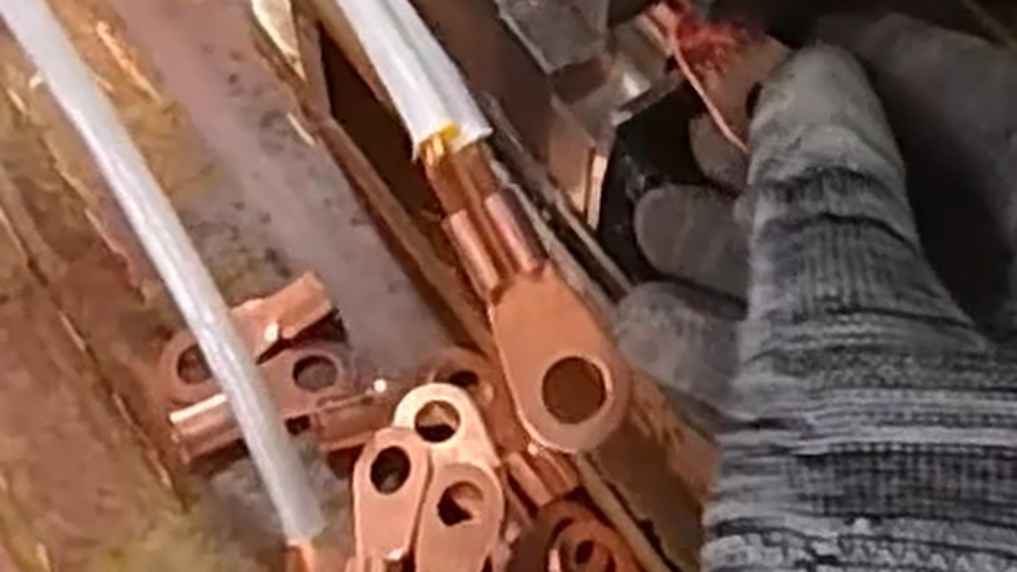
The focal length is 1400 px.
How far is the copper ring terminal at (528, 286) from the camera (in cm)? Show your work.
Endpoints: (445, 137), (582, 457)
Real size ≈ 5.5 cm
Size in pixels = √((582 - 445)² + (457 - 137)²) = 348 px
Depth = focal length × real size / size in pixels = 1400 × 5.5 / 348 = 22.1 cm
